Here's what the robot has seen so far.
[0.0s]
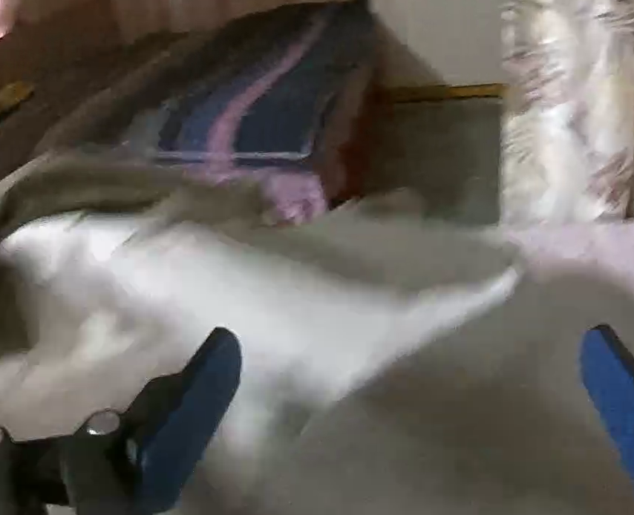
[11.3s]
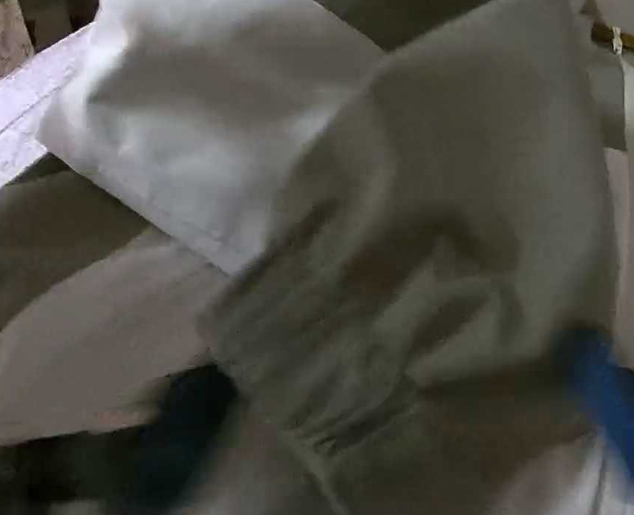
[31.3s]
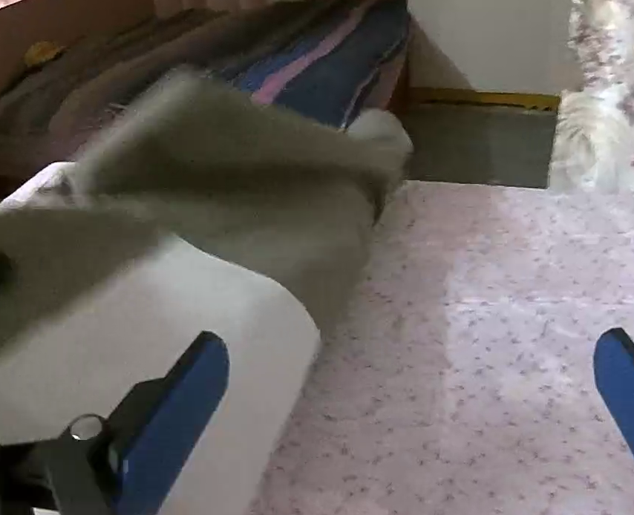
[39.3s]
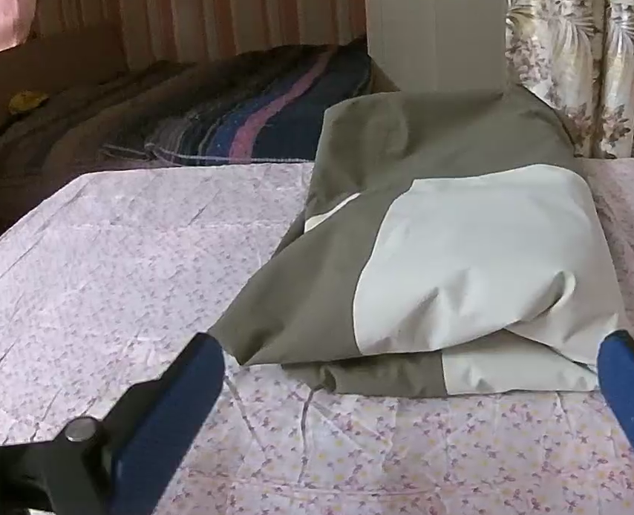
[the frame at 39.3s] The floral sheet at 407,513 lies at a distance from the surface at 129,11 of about 13 ft.
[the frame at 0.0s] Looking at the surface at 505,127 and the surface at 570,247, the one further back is the surface at 505,127.
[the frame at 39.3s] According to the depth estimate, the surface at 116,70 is 11 ft from the camera.
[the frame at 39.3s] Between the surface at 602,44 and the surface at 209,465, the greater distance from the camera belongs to the surface at 602,44.
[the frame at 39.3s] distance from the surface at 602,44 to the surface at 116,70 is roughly 12 ft
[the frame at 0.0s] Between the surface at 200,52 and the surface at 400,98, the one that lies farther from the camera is the surface at 400,98.
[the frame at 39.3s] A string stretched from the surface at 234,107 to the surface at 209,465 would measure 5 ft.
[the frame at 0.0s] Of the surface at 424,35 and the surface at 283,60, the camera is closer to the surface at 283,60.
